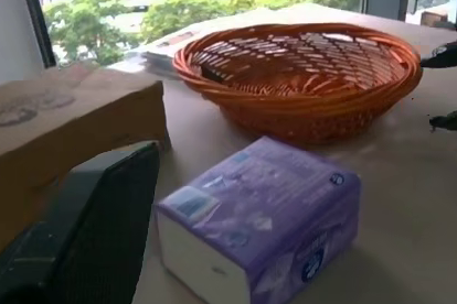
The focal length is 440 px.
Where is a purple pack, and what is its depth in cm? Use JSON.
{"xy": [259, 224], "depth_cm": 25.5}
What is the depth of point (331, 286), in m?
0.282
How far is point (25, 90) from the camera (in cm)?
41.8
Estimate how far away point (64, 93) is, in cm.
40.9
